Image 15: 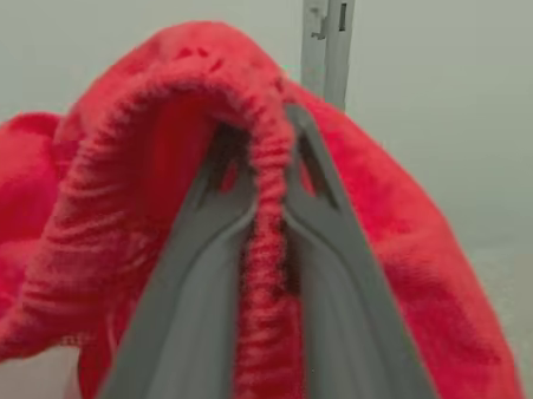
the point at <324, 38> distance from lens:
65.0cm
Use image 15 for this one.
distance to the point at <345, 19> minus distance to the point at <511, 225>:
-23.2cm
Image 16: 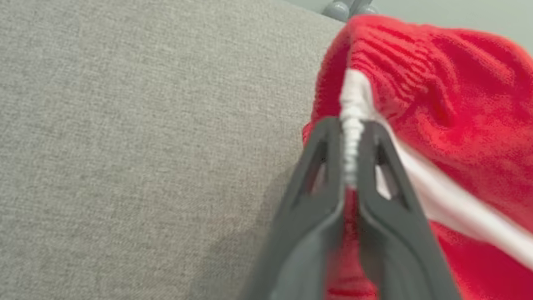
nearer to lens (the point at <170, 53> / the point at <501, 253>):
the point at <501, 253>
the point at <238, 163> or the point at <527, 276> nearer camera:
the point at <527, 276>
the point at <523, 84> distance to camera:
10.0cm
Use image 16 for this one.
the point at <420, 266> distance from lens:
6.6cm
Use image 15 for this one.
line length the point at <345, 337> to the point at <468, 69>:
72.9cm
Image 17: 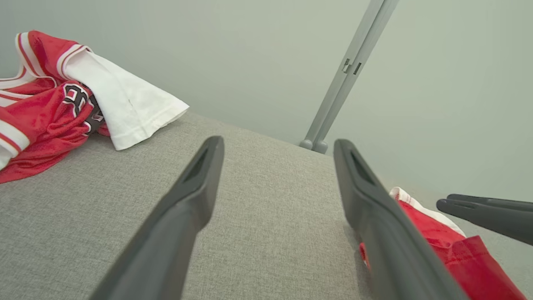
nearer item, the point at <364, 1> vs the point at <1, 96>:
the point at <1, 96>
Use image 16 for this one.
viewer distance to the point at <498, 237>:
11.2cm
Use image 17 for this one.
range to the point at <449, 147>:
85.6cm
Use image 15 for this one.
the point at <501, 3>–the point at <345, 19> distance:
20.9cm
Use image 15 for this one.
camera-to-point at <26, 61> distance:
55.1cm
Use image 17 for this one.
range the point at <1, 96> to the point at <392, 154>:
89.5cm
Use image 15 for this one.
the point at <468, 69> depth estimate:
72.7cm
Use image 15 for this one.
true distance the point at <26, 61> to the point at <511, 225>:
70.4cm
